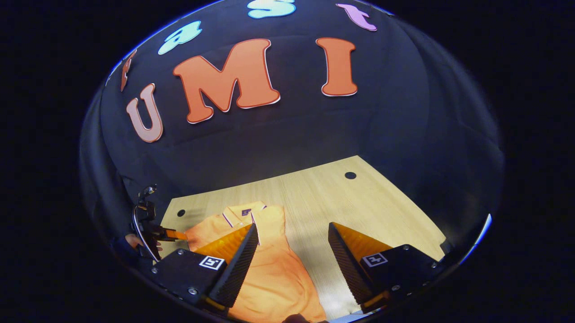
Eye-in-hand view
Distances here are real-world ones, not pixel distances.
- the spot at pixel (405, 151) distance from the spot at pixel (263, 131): 0.670 meters.
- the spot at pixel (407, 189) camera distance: 0.580 meters.
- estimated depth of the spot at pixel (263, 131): 0.518 meters.
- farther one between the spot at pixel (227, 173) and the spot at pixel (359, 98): The spot at pixel (227, 173).
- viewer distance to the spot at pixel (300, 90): 0.436 meters.
